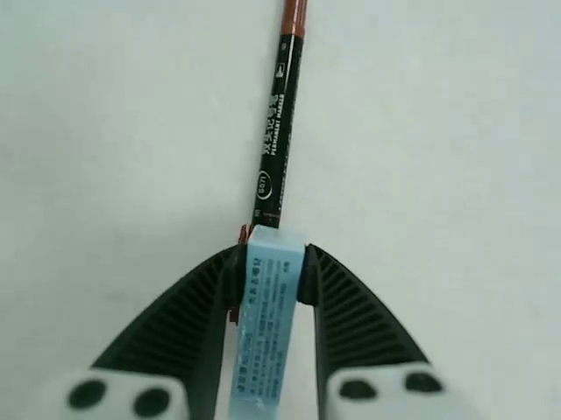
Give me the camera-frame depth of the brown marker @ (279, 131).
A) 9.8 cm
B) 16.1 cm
B) 16.1 cm
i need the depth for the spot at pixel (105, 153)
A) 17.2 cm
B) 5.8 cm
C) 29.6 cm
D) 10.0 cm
A) 17.2 cm
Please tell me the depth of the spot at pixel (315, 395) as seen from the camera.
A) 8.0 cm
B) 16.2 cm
B) 16.2 cm
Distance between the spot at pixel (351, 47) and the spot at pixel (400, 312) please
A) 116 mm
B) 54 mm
A) 116 mm
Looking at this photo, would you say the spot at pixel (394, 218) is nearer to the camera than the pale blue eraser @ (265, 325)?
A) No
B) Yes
A) No
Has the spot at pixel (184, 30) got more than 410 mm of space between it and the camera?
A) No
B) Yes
A) No
